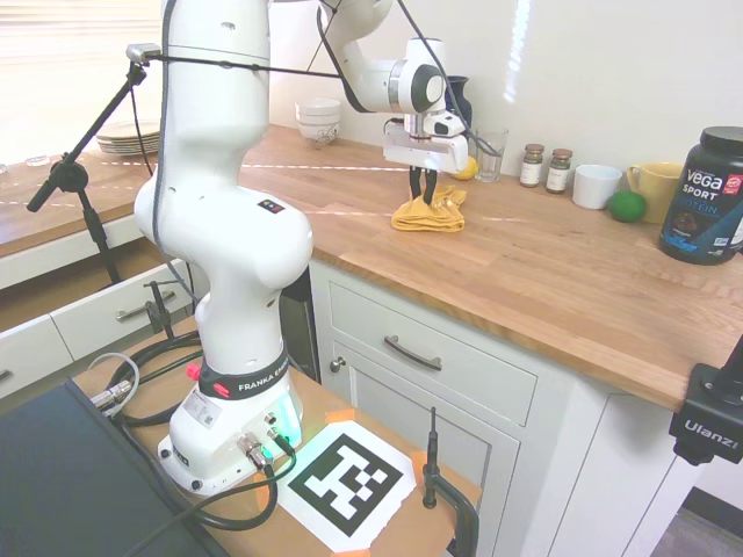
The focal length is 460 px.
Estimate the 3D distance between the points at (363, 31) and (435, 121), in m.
0.290
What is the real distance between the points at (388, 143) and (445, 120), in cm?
15.6
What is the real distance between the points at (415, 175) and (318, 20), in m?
0.405
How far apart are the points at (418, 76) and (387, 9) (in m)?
0.171
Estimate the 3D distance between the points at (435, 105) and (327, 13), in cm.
33.0
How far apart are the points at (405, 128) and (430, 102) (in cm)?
12.1
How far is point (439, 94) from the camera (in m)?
0.878
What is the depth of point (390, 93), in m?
0.842
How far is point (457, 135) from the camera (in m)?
0.943
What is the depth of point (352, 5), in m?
0.625
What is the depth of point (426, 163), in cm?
99.7
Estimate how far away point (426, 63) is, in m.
0.839
